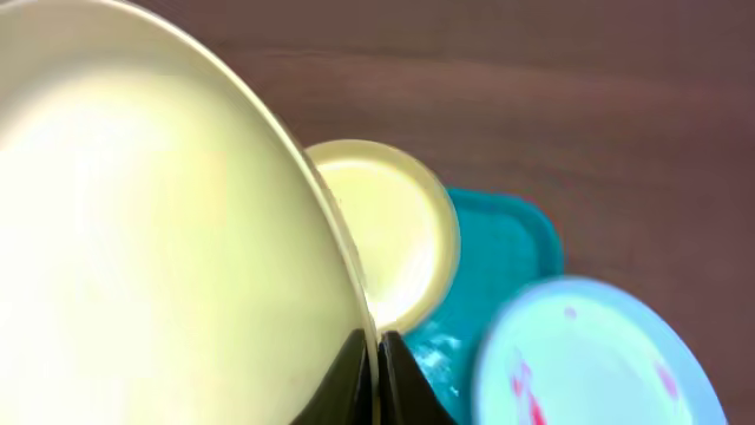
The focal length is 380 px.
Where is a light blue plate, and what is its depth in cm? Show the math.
Location: (590, 355)
Endpoints: (479, 350), (689, 350)
Apparent size = 689 - 479 = 210 px
Physical size ≈ 15.7 cm
Depth = focal length · physical size / apparent size = 380 · 15.7 / 210 = 28.4 cm
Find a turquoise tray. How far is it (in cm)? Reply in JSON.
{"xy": [501, 241], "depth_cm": 35.3}
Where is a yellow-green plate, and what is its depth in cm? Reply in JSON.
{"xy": [166, 237], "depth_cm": 13.1}
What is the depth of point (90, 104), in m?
0.136
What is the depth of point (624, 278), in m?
0.344
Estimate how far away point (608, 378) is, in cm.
28.4
